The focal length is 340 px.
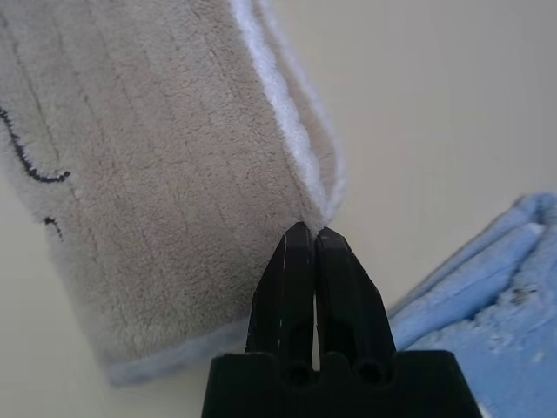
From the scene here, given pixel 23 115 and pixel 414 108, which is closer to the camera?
pixel 23 115

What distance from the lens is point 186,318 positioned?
130 millimetres

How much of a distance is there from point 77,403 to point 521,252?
0.232 m

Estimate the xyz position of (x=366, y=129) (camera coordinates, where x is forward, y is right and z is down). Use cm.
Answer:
(18.6, 5.1, -4.3)

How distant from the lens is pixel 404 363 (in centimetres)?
6.3

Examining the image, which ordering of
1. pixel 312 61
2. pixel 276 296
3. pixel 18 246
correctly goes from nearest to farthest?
pixel 276 296, pixel 18 246, pixel 312 61

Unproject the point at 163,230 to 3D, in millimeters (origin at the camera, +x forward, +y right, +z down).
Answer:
(132, -43, 8)

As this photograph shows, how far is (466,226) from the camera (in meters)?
0.204

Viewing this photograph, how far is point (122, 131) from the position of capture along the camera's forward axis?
5.19 inches

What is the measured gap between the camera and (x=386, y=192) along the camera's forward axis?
0.609 ft

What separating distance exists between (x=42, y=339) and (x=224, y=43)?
0.454 ft

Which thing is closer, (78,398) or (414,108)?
(78,398)

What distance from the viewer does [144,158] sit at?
5.22 inches

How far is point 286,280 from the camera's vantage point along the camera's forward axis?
9.2 cm

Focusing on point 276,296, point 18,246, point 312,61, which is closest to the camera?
point 276,296

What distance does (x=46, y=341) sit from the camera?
12.8cm

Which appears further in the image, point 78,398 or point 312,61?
point 312,61

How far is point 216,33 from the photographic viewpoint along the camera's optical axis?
0.145 metres

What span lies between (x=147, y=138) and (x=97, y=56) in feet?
0.125

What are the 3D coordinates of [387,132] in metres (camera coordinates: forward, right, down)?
(0.192, 0.064, -0.043)

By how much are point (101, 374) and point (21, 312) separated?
0.038m

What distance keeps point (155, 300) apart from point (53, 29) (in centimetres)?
11.6
